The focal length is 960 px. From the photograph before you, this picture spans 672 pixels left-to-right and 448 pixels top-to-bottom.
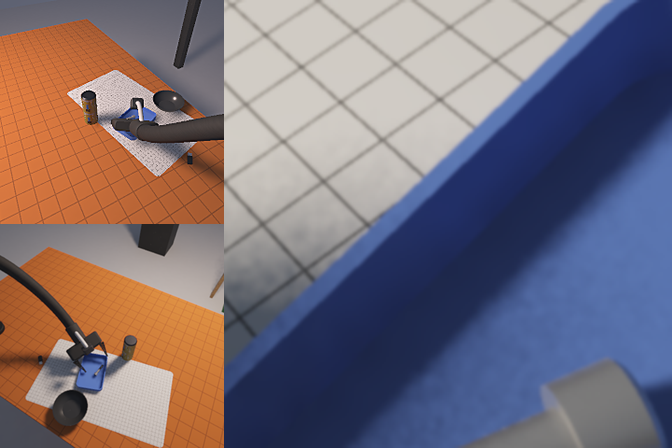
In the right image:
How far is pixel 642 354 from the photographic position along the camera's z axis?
0.429ft

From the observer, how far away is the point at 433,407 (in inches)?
5.10

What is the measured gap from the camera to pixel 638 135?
15.3 centimetres

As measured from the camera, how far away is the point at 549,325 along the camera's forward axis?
0.443 ft

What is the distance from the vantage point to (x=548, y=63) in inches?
5.53

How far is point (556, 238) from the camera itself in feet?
0.47

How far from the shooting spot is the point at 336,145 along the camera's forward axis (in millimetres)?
164
